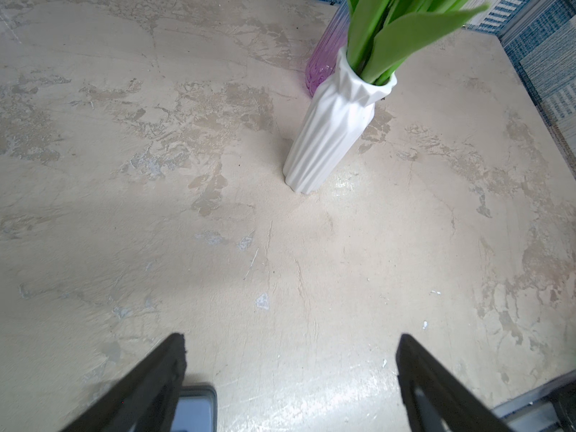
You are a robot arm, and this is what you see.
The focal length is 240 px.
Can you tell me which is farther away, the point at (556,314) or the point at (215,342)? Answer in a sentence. I think the point at (556,314).
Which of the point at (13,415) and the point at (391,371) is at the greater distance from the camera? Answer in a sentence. It's the point at (391,371).
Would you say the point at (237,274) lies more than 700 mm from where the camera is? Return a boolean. False
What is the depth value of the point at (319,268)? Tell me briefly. Maybe 319 mm.
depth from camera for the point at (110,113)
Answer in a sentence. It's 317 mm away.
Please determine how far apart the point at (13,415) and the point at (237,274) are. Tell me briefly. Best guess: 213 mm.
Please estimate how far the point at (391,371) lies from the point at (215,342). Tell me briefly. Straight line: 215 mm.
